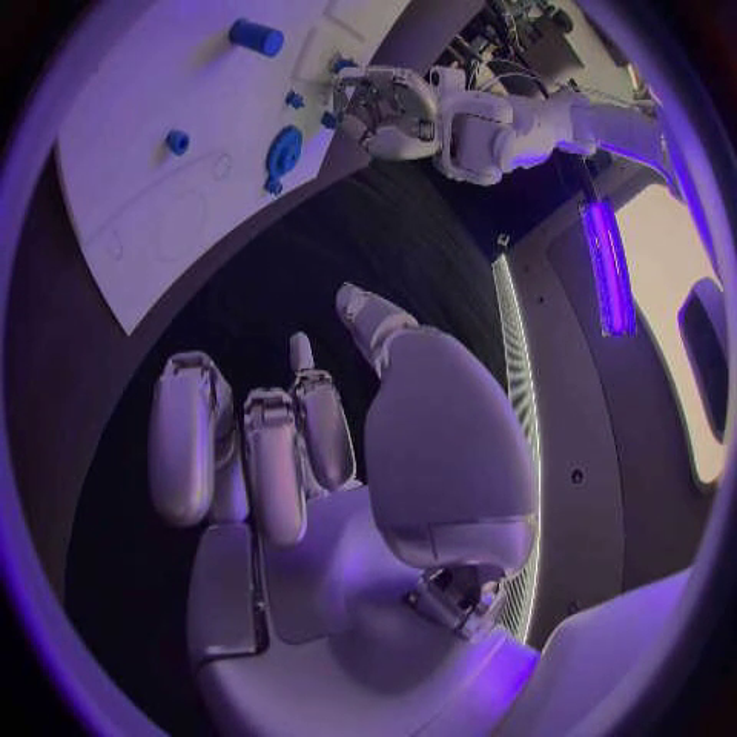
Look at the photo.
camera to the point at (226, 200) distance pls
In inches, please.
Maybe 7.1 inches.
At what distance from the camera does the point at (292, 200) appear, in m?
About 0.360 meters.
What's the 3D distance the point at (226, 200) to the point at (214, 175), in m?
Somewhere around 0.043 meters.
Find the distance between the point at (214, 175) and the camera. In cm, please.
I'd say 14.0 centimeters.
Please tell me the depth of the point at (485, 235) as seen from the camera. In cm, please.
Depth: 213.2 centimeters.
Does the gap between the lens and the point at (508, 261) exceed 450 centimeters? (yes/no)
No.
